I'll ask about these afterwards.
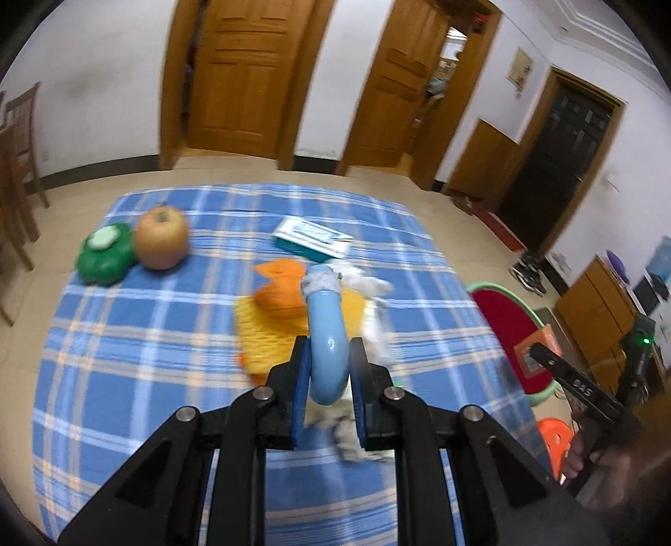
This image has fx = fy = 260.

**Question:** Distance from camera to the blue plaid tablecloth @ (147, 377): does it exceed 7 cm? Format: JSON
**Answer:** {"result": true}

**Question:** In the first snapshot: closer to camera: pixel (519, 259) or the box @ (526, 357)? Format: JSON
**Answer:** {"result": "box @ (526, 357)"}

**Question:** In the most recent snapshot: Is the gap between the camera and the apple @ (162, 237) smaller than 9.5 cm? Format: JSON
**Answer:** {"result": false}

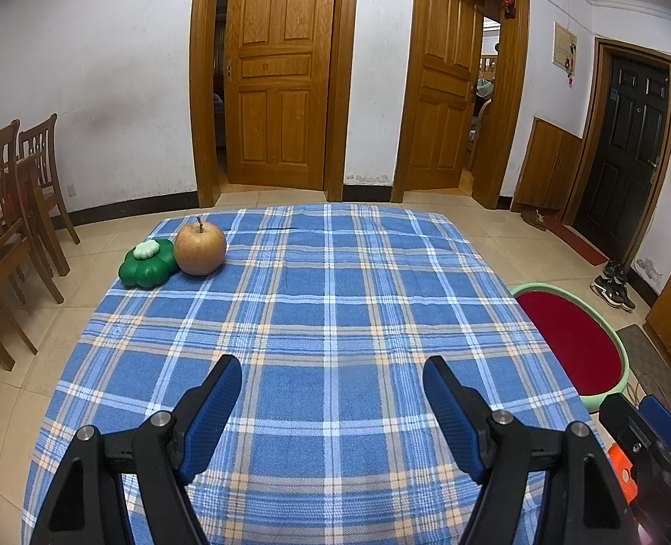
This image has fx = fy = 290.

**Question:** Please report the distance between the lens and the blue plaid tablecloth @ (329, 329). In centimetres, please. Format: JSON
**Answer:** {"result_cm": 29}

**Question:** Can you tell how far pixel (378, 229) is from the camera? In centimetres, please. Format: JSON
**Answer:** {"result_cm": 46}

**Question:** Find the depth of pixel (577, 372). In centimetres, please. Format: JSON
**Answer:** {"result_cm": 37}

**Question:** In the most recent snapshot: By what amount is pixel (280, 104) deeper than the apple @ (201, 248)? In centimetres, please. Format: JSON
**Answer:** {"result_cm": 148}

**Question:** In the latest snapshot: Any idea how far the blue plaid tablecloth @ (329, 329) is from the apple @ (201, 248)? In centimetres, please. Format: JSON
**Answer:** {"result_cm": 18}

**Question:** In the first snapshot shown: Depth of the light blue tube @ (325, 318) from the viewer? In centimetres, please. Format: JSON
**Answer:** {"result_cm": 12}

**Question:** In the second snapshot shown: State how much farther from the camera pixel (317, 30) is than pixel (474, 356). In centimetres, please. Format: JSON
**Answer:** {"result_cm": 118}

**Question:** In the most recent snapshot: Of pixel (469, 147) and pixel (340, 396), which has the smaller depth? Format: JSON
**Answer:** {"result": "pixel (340, 396)"}

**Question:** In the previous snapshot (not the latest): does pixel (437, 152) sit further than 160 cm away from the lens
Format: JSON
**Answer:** {"result": true}

